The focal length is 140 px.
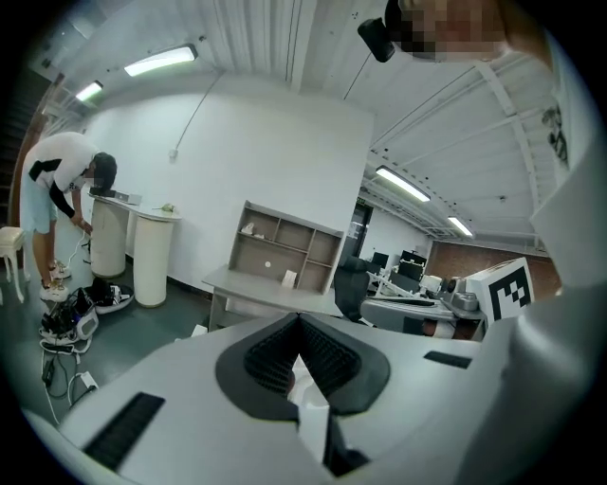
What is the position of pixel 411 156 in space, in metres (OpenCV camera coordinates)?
(1.796, -1.427, 1.791)

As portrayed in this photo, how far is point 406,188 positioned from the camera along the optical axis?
2031 mm

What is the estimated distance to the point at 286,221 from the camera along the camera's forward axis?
126.6 cm

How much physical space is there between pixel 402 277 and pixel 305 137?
301.3 cm

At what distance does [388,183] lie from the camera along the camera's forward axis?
113.14 inches

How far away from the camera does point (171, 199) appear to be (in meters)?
1.085

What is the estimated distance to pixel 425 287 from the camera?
208.5 centimetres

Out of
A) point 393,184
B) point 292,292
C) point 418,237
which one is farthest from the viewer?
point 418,237

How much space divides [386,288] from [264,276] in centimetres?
307.1

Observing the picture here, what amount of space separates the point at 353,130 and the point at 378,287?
10.882 feet

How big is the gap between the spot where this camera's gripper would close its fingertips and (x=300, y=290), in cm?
116.3

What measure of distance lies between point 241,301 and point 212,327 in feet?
1.309

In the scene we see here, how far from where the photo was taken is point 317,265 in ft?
4.458

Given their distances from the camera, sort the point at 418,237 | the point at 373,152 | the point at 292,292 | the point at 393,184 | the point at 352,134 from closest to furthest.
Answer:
the point at 292,292 < the point at 352,134 < the point at 373,152 < the point at 393,184 < the point at 418,237

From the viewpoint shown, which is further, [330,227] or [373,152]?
[373,152]

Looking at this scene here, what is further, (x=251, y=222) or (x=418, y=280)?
(x=418, y=280)

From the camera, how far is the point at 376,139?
5.855 feet

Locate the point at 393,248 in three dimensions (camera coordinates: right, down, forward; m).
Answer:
(3.171, 0.182, 4.462)

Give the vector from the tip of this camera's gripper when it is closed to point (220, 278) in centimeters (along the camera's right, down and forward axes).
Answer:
(-59.5, 19.8, 83.1)

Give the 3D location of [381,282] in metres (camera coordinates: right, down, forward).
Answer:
(1.966, 0.969, 3.176)

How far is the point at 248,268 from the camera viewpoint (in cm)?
126.6

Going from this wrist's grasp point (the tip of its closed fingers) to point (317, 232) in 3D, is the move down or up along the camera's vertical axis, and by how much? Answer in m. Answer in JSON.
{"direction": "up", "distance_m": 0.155}

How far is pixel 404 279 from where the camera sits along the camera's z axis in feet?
8.184

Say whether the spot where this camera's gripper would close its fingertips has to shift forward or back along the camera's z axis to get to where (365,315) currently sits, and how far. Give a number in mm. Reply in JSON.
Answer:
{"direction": "forward", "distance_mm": 27}

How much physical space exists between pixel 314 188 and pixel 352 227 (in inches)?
126.89

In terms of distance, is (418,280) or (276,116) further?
(418,280)

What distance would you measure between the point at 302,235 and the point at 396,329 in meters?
1.205
